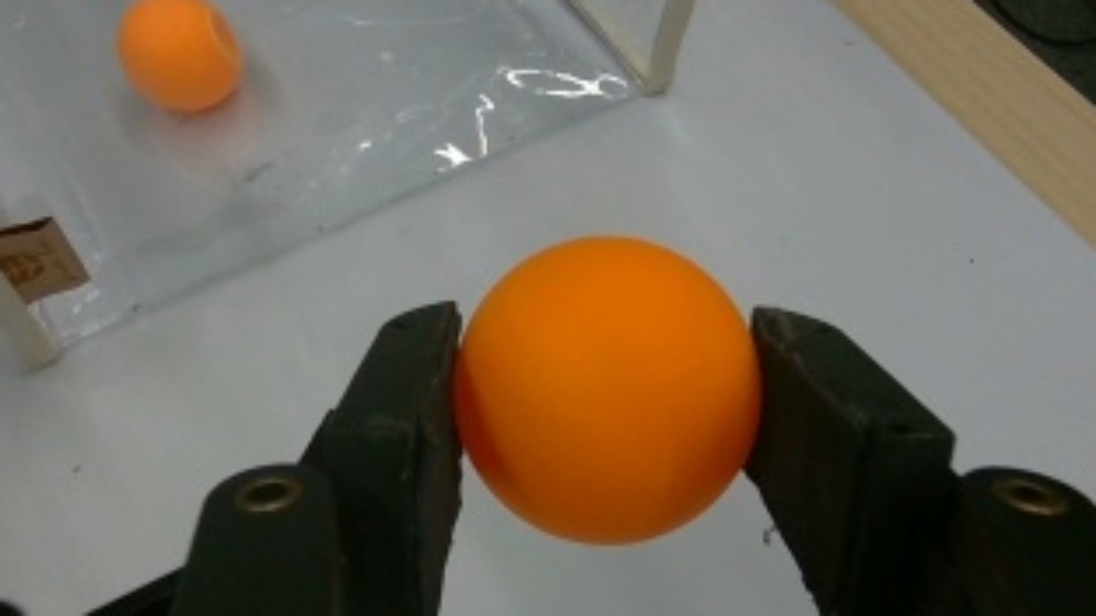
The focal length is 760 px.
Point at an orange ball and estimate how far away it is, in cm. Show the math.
Pixel: (607, 365)
Endpoints: (456, 390), (758, 390)
Apparent size = 758 - 456 = 302 px
Actual size ~ 3.6 cm
Depth = focal length * actual size / apparent size = 760 * 3.6 / 302 = 9.1 cm
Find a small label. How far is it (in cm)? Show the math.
Pixel: (29, 246)
Endpoints: (8, 275), (64, 238)
Apparent size = sqrt((64 - 8)**2 + (275 - 238)**2) = 67 px
Actual size ~ 1.8 cm
Depth = focal length * actual size / apparent size = 760 * 1.8 / 67 = 20.4 cm
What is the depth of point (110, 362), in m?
0.236
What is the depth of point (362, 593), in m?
0.075
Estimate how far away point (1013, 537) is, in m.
0.062
